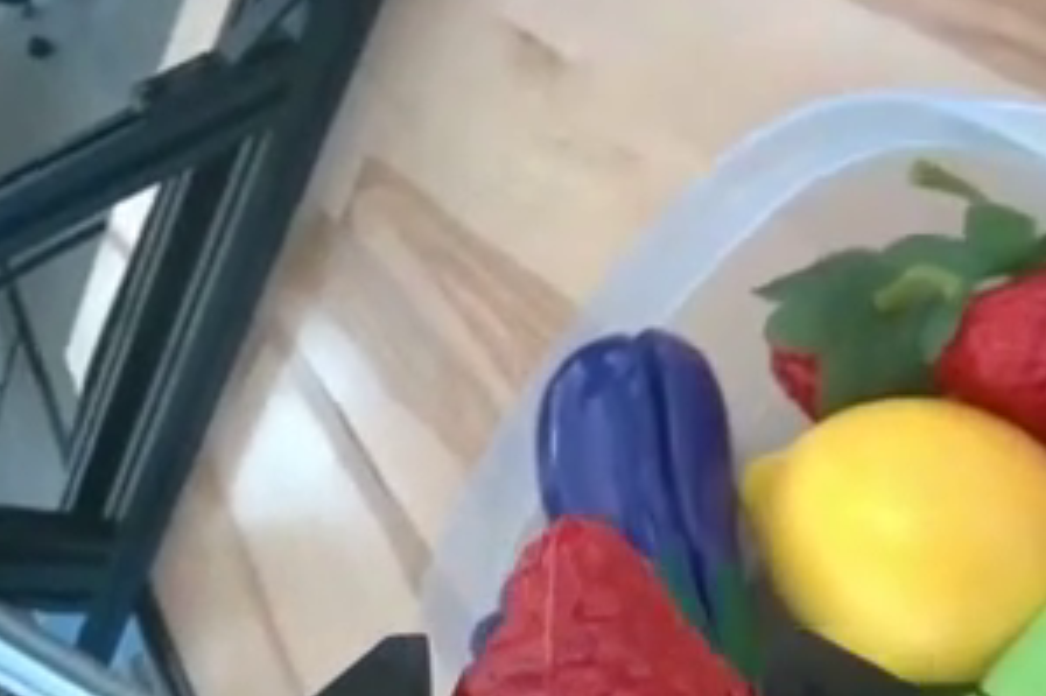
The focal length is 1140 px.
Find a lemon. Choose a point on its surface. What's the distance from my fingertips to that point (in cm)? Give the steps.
Where the fingertips would meet: pixel (602, 674), depth ~ 10.9 cm
Lemon: pixel (925, 522), depth ~ 16.2 cm
Forward = object depth - fingertip depth = 16.2 - 10.9 = 5.3 cm
Right of the fingertips ~ 5.1 cm
Down from the fingertips ~ -1.2 cm
Total distance = sqrt(forward**2 + right**2 + down**2) = sqrt(5.3**2 + 5.1**2 + (-1.2)**2) = 7.5 cm
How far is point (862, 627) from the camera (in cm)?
16.7
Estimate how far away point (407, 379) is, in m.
0.347
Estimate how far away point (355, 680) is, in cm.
9.4
